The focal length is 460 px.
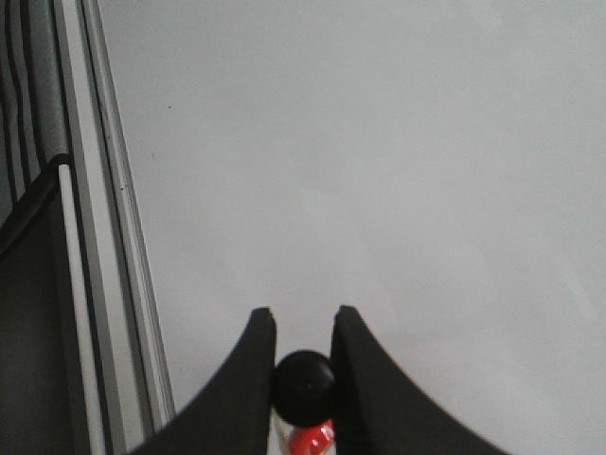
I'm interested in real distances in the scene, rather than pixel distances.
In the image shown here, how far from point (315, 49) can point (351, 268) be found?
0.378ft

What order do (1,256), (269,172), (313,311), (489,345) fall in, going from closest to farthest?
(489,345) → (313,311) → (269,172) → (1,256)

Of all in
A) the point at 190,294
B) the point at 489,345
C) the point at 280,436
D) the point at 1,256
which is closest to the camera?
the point at 280,436

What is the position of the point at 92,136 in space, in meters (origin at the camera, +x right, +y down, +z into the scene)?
(-0.184, -0.070, 0.401)

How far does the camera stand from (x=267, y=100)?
25.6cm

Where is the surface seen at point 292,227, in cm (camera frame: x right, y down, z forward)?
(-0.7, 0.5, 23.3)

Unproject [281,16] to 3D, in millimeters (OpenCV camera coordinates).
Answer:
(-14, -111, 258)

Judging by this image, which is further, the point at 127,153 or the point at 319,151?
the point at 127,153

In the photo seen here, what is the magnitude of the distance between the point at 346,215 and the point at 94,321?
0.25 metres

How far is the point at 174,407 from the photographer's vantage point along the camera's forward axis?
0.914ft

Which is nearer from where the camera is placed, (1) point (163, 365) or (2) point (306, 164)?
(2) point (306, 164)

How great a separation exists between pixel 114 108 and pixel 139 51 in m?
0.05

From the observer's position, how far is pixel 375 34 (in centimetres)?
22.7

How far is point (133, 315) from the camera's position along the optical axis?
13.51 inches

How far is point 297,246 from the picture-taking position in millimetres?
229

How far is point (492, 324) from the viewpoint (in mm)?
177

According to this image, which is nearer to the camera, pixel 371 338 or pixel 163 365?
pixel 371 338

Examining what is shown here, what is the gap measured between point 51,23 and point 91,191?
24.2 cm

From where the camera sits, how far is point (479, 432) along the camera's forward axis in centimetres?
17.0

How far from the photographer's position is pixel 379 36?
0.23 metres

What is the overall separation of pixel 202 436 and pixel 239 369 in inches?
0.78

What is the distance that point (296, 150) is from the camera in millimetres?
238
